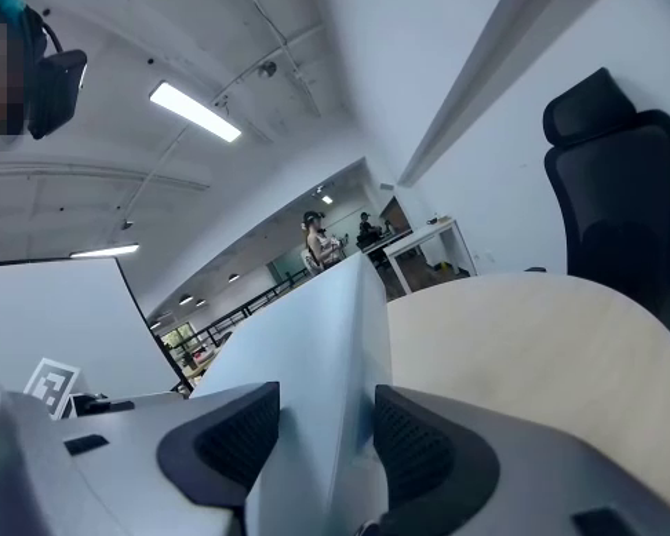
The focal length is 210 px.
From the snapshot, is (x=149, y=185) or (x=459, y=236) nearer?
(x=459, y=236)

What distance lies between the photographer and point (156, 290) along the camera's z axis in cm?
431.2

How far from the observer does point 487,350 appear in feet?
1.063

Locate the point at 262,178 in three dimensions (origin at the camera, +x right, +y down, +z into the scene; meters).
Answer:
(-1.244, -1.581, 3.420)

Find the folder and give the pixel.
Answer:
[303,354]

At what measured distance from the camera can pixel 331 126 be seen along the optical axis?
10.134 feet

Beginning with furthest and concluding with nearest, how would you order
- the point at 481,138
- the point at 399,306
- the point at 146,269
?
the point at 146,269 > the point at 481,138 > the point at 399,306

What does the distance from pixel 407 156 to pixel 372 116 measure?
0.710 metres

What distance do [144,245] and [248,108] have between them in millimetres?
4281

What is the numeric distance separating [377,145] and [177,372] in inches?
129.13

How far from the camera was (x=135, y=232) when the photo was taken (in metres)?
3.468

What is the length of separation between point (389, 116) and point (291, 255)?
11.876 feet

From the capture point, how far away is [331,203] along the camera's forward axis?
489.6 centimetres

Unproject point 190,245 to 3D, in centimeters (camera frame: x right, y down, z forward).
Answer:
(-305.3, -52.1, 391.4)

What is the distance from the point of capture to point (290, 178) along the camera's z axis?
333.8cm

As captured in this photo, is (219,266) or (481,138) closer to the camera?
(481,138)

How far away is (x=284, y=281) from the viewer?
4878mm

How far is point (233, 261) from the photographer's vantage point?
4908mm
